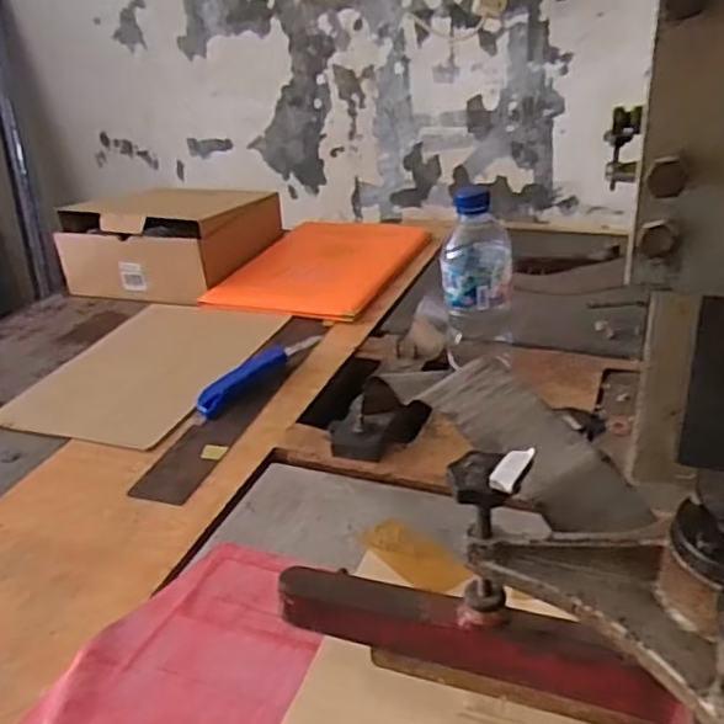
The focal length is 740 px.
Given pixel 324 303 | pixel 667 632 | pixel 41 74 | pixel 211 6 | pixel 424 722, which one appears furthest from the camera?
pixel 41 74

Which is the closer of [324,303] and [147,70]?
[324,303]

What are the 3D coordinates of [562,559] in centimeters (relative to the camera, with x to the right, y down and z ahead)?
(10.1, 10.0, 37.7)

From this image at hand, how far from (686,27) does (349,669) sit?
1.406 feet

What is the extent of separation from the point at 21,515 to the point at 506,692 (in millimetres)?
476

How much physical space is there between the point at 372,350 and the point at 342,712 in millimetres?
506

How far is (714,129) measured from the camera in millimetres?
238

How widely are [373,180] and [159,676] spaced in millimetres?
1557

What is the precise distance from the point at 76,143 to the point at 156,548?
1.910 metres

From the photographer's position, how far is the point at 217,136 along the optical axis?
2048 millimetres

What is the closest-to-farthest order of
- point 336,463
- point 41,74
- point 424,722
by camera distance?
point 424,722
point 336,463
point 41,74

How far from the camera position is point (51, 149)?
87.72 inches

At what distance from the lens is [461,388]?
1.763 feet

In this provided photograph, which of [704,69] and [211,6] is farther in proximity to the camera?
[211,6]

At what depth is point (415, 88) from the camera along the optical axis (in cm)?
176.1

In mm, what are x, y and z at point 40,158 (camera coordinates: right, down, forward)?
(-961, -608, 2223)

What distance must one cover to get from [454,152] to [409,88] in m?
0.185

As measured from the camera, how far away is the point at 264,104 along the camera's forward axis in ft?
6.381

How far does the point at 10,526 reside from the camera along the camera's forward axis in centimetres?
68.2

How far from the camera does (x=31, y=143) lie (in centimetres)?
224.1

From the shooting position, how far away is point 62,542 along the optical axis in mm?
646

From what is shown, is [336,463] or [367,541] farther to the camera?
[336,463]

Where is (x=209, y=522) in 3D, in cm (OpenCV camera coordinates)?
(-13.4, 14.2, 65.8)
